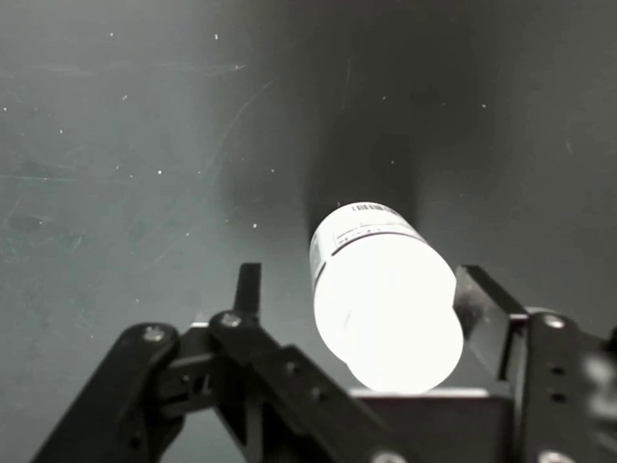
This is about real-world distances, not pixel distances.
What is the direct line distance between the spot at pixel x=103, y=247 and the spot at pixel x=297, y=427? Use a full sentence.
distance from the spot at pixel x=103, y=247 to the spot at pixel x=297, y=427 is roughly 8.1 inches
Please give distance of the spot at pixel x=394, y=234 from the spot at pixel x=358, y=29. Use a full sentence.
The distance from the spot at pixel x=394, y=234 to the spot at pixel x=358, y=29 is 4.2 inches.
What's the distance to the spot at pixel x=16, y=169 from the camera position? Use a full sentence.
The camera's distance to the spot at pixel x=16, y=169 comes out to 9.3 inches.
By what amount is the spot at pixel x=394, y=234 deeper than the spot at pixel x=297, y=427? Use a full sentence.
The depth offset of the spot at pixel x=394, y=234 relative to the spot at pixel x=297, y=427 is 4.2 inches.
